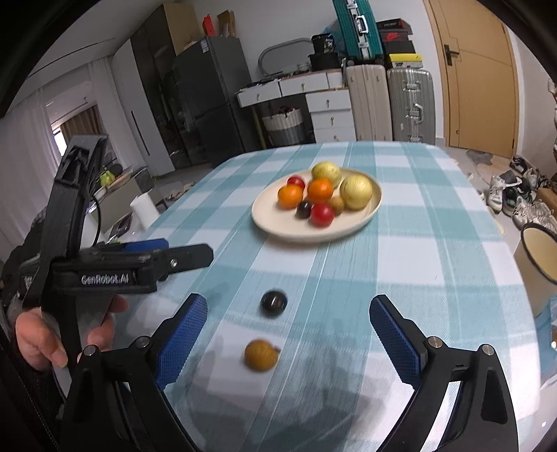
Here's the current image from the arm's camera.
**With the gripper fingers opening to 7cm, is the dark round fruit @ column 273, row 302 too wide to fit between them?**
no

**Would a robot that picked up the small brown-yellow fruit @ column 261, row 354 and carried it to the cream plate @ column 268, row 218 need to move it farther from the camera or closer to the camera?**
farther

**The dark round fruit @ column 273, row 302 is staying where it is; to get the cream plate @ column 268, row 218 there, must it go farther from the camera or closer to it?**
closer

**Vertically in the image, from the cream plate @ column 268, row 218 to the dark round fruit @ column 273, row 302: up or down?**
down

